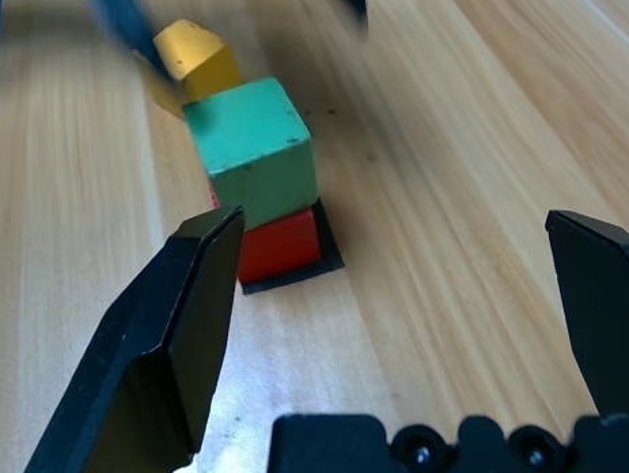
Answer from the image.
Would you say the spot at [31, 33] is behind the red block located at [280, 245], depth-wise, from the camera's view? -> yes
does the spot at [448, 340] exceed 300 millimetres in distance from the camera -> no
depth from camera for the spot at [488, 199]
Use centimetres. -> Looks like 27 centimetres.
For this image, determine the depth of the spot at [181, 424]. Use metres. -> 0.09 metres or so.
